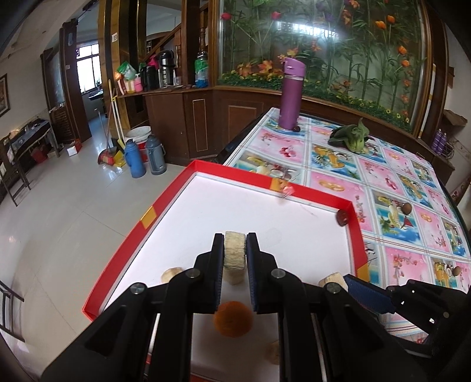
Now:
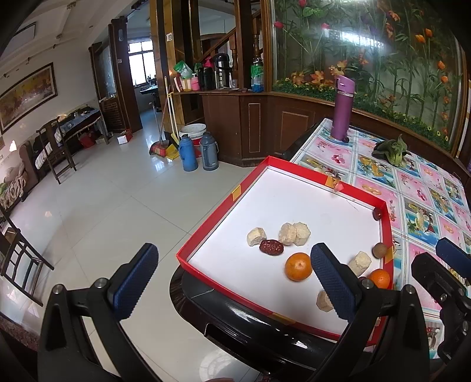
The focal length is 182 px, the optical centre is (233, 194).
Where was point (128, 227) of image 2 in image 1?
[83, 246]
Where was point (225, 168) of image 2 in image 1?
[173, 170]
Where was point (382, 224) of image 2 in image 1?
[350, 230]
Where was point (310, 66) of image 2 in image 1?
[258, 56]
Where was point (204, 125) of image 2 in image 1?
[149, 128]
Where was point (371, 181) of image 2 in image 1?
[330, 175]
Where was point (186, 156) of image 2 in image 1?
[132, 162]
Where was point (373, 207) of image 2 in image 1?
[336, 209]
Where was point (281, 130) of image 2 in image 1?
[229, 125]
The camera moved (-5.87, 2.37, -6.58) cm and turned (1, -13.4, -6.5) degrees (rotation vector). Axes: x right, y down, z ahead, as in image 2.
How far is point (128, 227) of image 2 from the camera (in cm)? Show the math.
In image 1: (83, 246)
Lens distortion: too large to triangulate
Depth ≈ 122.5 cm
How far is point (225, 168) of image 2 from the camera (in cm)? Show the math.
In image 1: (173, 170)
Lens distortion: small
With the camera's turn undone = (173, 170) rotated by (-1, 13.4, 6.5) degrees = (220, 170)
Shift in x = 220 - 225 = -5 px, too small to triangulate
Depth ≈ 176.8 cm
